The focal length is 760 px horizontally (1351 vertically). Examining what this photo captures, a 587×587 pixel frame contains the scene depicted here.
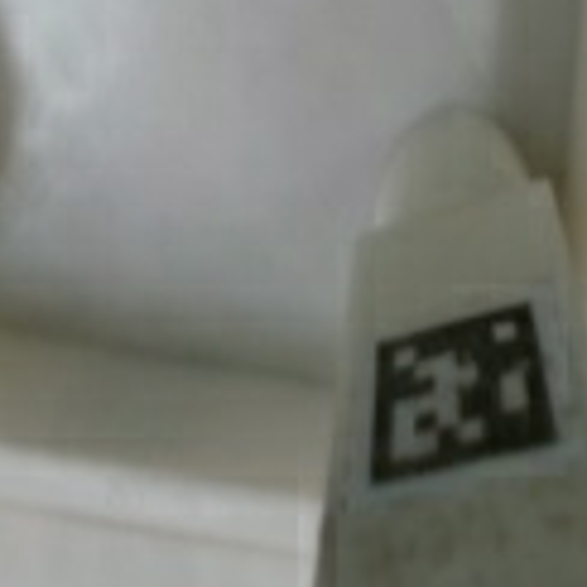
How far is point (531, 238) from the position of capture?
101mm

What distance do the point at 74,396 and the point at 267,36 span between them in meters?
0.052

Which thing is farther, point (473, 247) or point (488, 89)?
point (488, 89)

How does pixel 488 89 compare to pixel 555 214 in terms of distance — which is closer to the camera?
pixel 555 214

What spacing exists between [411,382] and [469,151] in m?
0.046

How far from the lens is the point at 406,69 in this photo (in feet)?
0.446

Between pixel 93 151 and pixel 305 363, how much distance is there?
0.151 ft

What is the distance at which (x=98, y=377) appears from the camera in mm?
152

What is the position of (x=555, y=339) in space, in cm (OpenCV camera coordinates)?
(3.1, 0.3, 8.7)

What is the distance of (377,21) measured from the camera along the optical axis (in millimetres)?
135

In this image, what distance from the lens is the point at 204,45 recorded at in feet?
0.462

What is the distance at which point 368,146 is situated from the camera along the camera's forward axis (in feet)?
0.460

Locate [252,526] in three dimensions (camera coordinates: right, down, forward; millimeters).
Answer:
(-7, 23, 134)

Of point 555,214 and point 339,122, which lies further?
point 339,122

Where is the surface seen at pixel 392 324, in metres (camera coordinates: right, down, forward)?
(0.013, 0.002, 0.098)

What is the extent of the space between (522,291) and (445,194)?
0.100 feet

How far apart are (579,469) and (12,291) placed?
11.9cm

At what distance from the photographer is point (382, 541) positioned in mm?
75

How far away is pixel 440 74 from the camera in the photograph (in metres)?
0.135

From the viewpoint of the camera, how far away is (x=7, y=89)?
0.486 ft
